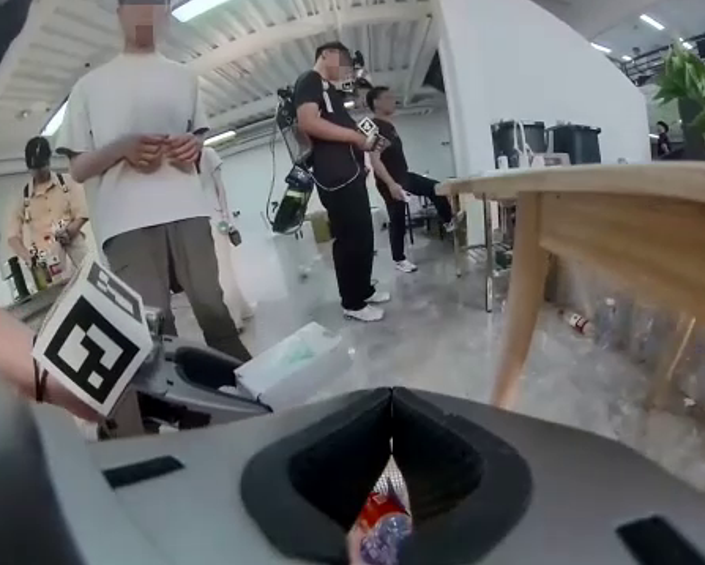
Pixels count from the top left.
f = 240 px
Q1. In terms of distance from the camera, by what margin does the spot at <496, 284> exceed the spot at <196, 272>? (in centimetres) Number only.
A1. 71

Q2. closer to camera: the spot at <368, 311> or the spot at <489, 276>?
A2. spot at <489, 276>

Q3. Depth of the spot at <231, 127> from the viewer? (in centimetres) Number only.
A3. 401

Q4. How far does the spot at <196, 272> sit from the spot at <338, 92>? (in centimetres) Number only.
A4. 115

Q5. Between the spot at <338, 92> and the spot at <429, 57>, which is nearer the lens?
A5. spot at <338, 92>

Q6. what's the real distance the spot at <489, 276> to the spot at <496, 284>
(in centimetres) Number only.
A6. 46

